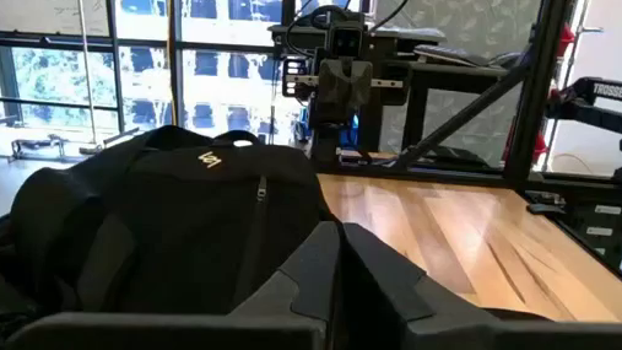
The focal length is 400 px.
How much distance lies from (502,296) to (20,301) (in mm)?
434

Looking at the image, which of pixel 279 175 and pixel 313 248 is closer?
pixel 313 248

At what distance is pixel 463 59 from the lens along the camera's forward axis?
1.158m

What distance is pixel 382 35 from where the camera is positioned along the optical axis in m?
1.273

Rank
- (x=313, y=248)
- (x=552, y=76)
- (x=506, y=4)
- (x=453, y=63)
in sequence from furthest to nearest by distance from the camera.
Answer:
(x=506, y=4)
(x=453, y=63)
(x=552, y=76)
(x=313, y=248)

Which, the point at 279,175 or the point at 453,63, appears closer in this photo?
the point at 279,175

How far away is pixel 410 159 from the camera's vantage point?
783 millimetres

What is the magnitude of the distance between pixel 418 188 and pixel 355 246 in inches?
26.91

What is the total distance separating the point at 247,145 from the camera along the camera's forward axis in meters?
0.506

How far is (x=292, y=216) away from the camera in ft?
1.313

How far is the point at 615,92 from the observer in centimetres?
77.8

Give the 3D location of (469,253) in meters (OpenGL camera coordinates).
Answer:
(0.203, -0.101, -0.515)

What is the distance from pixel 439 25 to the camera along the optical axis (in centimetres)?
255.8

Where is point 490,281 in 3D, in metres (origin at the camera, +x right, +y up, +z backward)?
(0.204, -0.122, -0.455)

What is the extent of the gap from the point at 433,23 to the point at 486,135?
823 mm

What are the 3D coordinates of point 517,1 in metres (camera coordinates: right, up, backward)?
(1.282, 1.077, -2.474)

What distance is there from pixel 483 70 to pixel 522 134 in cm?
43.6

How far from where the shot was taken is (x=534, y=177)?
758 mm

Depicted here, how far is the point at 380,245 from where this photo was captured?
8.9 centimetres

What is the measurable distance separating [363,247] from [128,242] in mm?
240

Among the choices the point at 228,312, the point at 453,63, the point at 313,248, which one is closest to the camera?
the point at 313,248

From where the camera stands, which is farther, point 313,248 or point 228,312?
point 228,312

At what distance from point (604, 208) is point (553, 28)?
351mm
